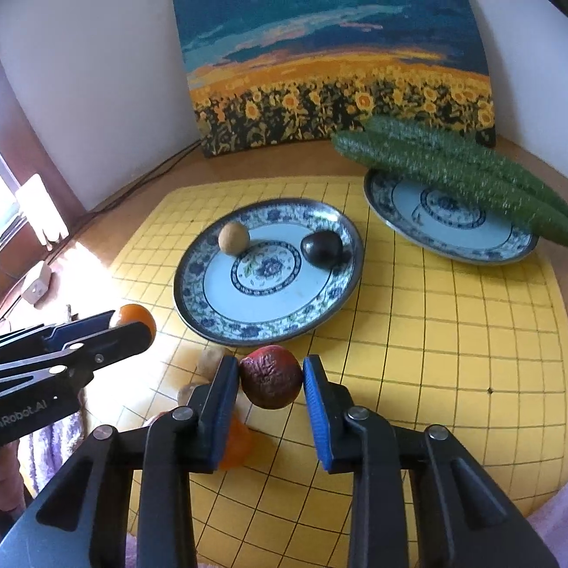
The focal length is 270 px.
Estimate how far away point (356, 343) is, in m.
0.157
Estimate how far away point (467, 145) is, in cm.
17.4
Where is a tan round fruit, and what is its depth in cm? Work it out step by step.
Location: (233, 237)
Edges: (226, 254), (241, 223)
Span in pixels = √((241 − 226)² + (254 − 223)²) = 34 px
Real span ≈ 2.7 cm
Distance = focal length × real span / span in pixels = 270 × 2.7 / 34 = 21.4 cm
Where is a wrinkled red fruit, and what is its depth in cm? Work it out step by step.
Location: (270, 373)
Edges: (257, 349), (285, 406)
Span in pixels = √((285 − 257)² + (406 − 349)²) = 64 px
Real span ≈ 2.8 cm
Distance = focal length × real span / span in pixels = 270 × 2.8 / 64 = 11.8 cm
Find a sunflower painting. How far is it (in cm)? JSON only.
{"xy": [275, 71], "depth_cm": 30.2}
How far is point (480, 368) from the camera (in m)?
0.122
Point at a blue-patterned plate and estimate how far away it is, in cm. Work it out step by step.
Location: (263, 296)
Edges: (176, 308), (359, 235)
Span in pixels = √((359 − 176)² + (308 − 235)²) = 197 px
Real span ≈ 14.5 cm
Distance = focal length × real span / span in pixels = 270 × 14.5 / 197 = 19.9 cm
